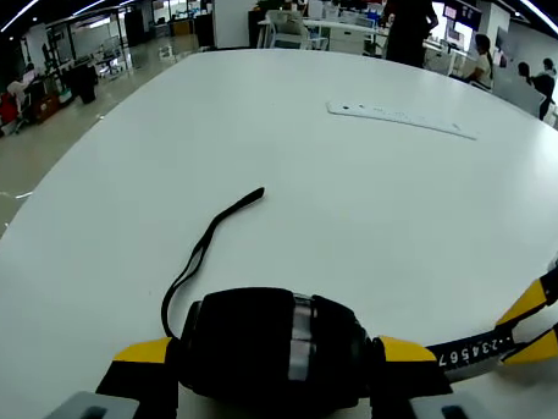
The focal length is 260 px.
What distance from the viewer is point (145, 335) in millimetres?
146

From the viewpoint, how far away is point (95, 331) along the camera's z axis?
14.2 cm

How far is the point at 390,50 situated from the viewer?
7.315ft

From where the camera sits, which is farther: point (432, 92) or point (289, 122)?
point (432, 92)

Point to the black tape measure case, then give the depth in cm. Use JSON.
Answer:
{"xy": [252, 323], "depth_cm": 8.2}

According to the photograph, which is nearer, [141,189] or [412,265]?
[412,265]

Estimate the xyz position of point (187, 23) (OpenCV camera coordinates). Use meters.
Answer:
(-1.984, -4.032, 4.263)

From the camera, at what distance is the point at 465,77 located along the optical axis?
95.34 inches

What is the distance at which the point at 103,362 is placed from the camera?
0.13 m

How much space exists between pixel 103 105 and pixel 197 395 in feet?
12.60

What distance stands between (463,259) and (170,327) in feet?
0.82

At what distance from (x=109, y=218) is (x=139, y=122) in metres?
0.23

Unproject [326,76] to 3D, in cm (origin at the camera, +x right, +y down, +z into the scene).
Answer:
(11.0, -31.6, 54.7)

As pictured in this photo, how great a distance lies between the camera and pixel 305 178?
10.35 inches

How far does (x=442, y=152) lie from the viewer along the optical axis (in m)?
0.32

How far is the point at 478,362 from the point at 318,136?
0.31 m

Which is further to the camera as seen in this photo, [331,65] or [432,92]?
[331,65]

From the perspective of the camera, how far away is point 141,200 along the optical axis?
0.24 metres
